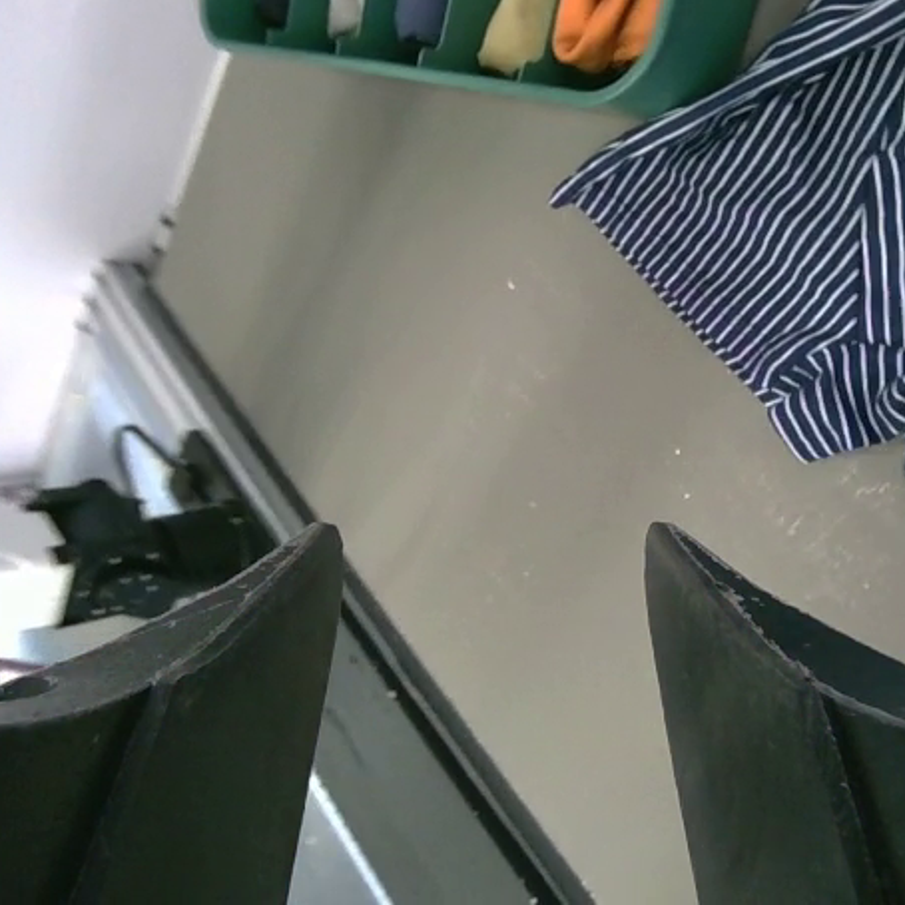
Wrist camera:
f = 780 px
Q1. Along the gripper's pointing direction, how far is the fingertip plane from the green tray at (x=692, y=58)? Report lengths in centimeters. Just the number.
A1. 22.3

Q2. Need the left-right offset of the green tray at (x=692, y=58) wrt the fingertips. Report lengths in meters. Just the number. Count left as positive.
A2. -0.074

